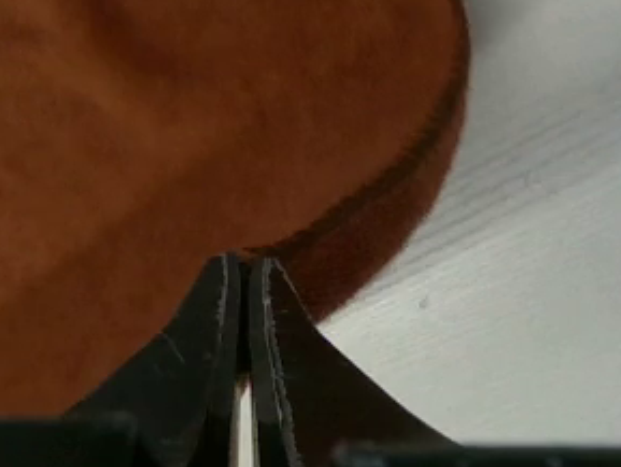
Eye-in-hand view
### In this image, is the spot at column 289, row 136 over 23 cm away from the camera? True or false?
true

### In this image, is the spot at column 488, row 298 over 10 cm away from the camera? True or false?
true

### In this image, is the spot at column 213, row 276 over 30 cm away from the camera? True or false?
false

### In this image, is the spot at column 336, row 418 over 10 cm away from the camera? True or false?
false

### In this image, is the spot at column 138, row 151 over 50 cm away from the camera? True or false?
false

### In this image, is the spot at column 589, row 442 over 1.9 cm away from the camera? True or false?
true

